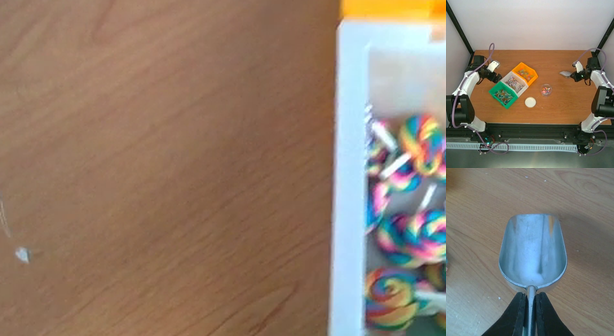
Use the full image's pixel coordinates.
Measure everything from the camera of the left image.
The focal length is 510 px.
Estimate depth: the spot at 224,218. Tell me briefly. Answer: In this image, the depth of the spot at 224,218 is roughly 9.7 inches.
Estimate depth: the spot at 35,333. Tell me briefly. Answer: In this image, the depth of the spot at 35,333 is roughly 9.5 inches.
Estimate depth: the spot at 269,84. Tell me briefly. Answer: In this image, the depth of the spot at 269,84 is roughly 10.4 inches.
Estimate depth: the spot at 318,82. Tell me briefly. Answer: In this image, the depth of the spot at 318,82 is roughly 10.3 inches.
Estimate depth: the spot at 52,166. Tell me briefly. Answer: In this image, the depth of the spot at 52,166 is roughly 10.4 inches.
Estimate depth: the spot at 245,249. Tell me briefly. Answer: In this image, the depth of the spot at 245,249 is roughly 9.5 inches.
